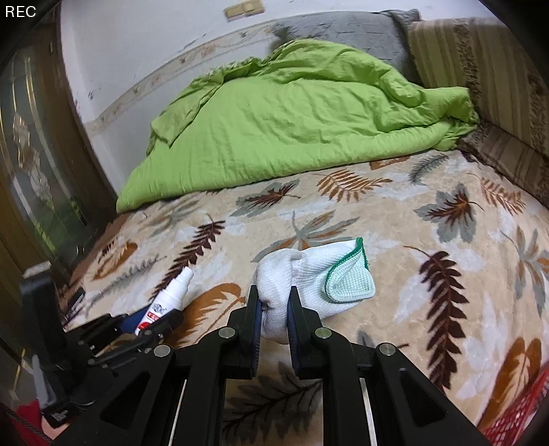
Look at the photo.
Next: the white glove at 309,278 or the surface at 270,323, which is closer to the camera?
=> The surface at 270,323.
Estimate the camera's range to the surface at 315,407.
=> ~0.128 metres.
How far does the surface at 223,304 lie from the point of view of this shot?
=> ~0.253 metres.
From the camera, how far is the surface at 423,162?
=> ~0.392 metres.
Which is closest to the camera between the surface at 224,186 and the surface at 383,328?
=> The surface at 383,328.
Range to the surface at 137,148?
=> ~0.897 metres.
